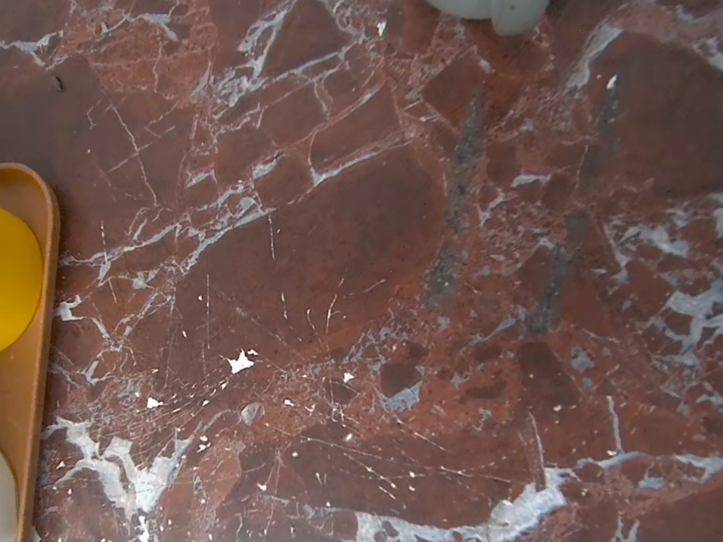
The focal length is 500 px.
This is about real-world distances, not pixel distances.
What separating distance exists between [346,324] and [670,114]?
0.15m

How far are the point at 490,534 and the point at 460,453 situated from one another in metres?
0.03

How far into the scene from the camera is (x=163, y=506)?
0.22 meters

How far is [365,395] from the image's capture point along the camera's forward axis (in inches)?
8.79

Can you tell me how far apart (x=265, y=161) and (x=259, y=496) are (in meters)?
0.15

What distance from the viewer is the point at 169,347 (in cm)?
23.7

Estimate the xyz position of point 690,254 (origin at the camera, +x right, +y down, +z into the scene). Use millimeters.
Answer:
(123, -4, 225)

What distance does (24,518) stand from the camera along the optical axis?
0.21 meters

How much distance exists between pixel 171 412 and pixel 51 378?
74mm

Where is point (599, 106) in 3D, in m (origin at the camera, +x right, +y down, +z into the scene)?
(0.095, -0.063, 0.241)

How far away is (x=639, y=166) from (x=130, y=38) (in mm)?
259

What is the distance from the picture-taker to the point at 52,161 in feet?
0.87

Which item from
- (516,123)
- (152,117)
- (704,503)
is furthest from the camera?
(152,117)

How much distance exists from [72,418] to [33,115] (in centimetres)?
17.0

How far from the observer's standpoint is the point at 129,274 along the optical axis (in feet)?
0.81

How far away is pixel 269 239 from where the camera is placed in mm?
243

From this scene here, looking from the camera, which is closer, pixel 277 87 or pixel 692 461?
pixel 692 461

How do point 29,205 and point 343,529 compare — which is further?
point 29,205

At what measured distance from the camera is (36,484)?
0.744 feet

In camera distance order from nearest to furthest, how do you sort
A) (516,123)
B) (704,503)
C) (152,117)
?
(704,503) < (516,123) < (152,117)

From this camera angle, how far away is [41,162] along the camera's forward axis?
0.27 m

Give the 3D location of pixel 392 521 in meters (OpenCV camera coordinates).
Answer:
(0.012, 0.101, 0.211)

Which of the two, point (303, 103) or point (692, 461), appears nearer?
point (692, 461)
